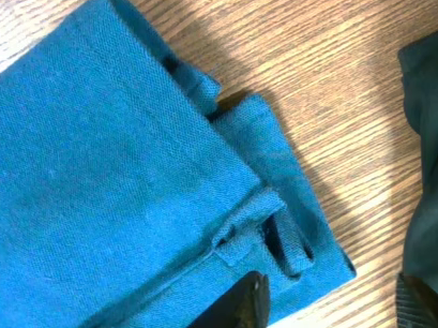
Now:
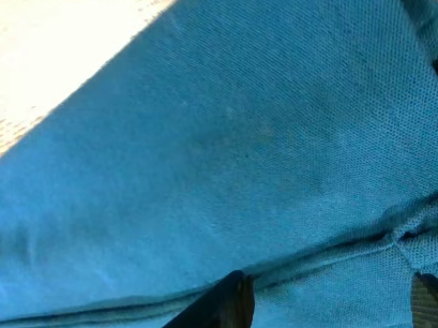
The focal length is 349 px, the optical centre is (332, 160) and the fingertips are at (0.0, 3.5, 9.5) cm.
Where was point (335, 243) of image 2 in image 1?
[171, 268]
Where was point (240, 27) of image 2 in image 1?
[49, 103]
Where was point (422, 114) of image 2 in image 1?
[205, 148]
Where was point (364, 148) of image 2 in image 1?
[170, 180]
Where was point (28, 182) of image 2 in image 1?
out of view
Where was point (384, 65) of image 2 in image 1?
[168, 118]
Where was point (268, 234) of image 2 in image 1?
[108, 275]
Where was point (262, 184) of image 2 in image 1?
[92, 229]
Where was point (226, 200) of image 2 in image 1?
[59, 252]
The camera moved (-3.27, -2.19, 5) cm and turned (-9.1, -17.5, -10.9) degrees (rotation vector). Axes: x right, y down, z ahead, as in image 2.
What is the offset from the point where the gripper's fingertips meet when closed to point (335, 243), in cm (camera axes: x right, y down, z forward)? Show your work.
In image 1: (171, 268)
Lens distortion: small
With the camera's turn undone = (171, 268) rotated by (9.1, 17.5, 10.9) degrees = (280, 184)
Shift in y = 184 − 243 = -59 px
Pixels from centre = 184 − 160 = 24 px
Depth = (focal length × move down − pixels from centre × move ahead) ÷ shift = (349 × (-2.19) − 24 × 5) ÷ (-59) = (-764.31 − 120) ÷ (-59) = -884.31 ÷ (-59) = 15.0 cm
Right of the camera = (x − centre x) × depth ÷ focal length = (335 − 332) × 15.0 ÷ 349 = 0.1 cm
Down from the camera = (y − centre y) × depth ÷ focal length = (243 − 160) × 15.0 ÷ 349 = 3.6 cm
Offset = (right, down, depth) − fingertips = (0.1, 3.6, 15.0) − (0.0, 3.5, 9.5) = (0.1, 0.1, 5.5) cm
If I closed now, would that point be between the fingertips? no
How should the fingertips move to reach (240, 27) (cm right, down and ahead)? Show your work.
In image 1: (49, 103)
Lens distortion: small, but the parallax is too slight for a reliable depth
Estimated depth ≈ 12.8 cm
Right of the camera = (x − centre x) × depth ÷ focal length = (240 − 332) × 12.8 ÷ 349 = -3.4 cm
Down from the camera = (y − centre y) × depth ÷ focal length = (27 − 160) × 12.8 ÷ 349 = -4.9 cm
Offset = (right, down, depth) − fingertips = (-3.4, -4.9, 12.8) − (0.0, 3.5, 9.5) = (-3.4, -8.4, 3.3) cm
If I closed now, would that point be between the fingertips? no
